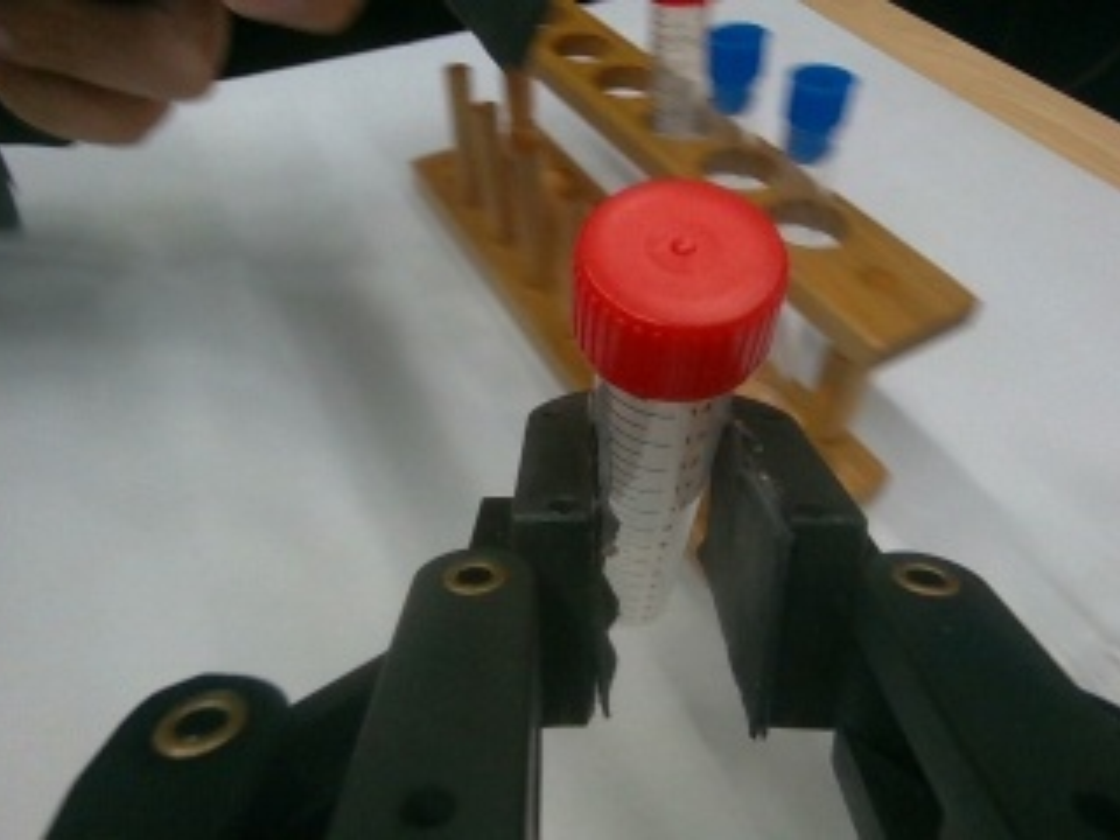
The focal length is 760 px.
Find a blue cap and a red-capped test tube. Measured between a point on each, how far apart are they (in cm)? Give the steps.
Blue cap: at (820, 78), depth ≈ 18.0 cm
Red-capped test tube: at (680, 253), depth ≈ 6.0 cm
Offset across the image ≈ 8.4 cm
Depth offset = 18.0 - 6.0 = 12.0 cm
Distance = √(offset across the image² + depth offset²) = √(8.4² + 12.0²) = 14.6 cm
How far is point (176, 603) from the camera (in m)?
0.224
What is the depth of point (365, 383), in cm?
28.1
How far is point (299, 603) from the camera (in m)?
0.224
